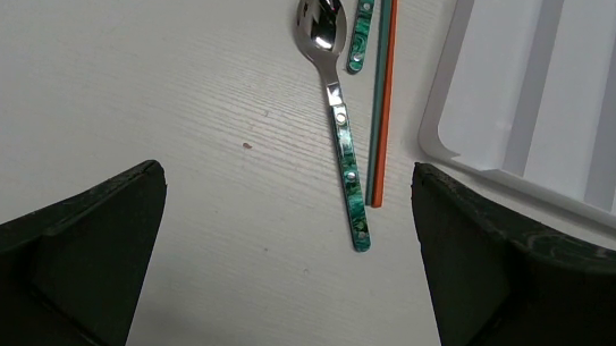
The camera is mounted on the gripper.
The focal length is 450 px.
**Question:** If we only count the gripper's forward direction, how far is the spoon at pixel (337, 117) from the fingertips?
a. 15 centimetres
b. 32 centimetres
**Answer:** a

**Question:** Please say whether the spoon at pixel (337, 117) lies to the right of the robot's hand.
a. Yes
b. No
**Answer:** a

